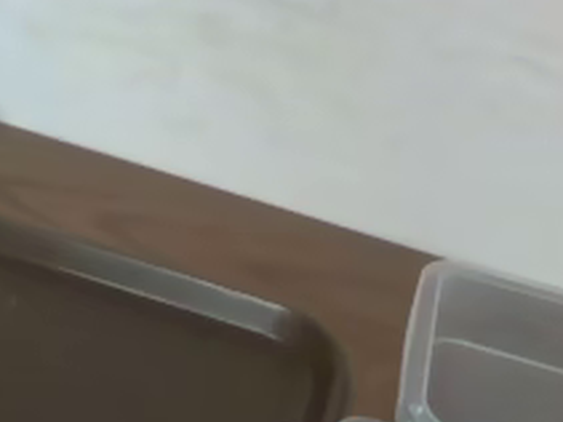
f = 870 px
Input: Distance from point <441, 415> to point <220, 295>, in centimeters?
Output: 15 cm
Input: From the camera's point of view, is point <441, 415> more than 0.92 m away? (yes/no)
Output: no
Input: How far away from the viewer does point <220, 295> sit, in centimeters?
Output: 49 cm
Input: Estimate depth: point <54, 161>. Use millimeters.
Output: 638 mm
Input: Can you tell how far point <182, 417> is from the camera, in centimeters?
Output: 39 cm
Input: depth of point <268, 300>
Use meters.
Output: 0.52 m
